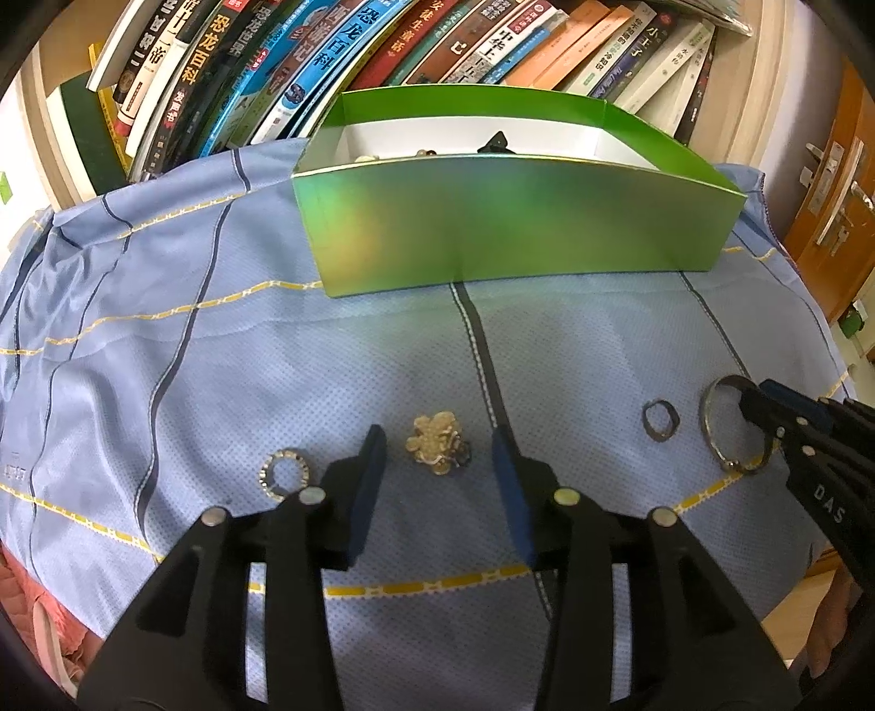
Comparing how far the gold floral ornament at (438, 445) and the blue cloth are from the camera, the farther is the blue cloth.
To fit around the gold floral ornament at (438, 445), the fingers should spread 2 cm.
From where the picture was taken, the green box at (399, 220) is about 14 cm away.
